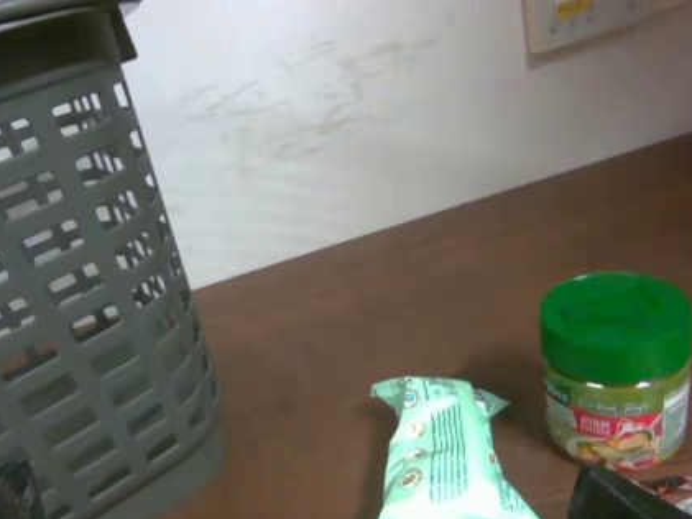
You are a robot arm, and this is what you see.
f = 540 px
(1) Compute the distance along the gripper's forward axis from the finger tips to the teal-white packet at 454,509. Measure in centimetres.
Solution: 11 centimetres
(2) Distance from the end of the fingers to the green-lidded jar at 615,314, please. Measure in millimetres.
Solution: 220 millimetres
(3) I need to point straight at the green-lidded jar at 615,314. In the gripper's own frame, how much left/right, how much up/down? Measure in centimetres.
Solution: right: 15 centimetres, down: 4 centimetres
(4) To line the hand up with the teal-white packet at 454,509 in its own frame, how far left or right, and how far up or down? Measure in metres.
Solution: right: 0.07 metres, down: 0.12 metres
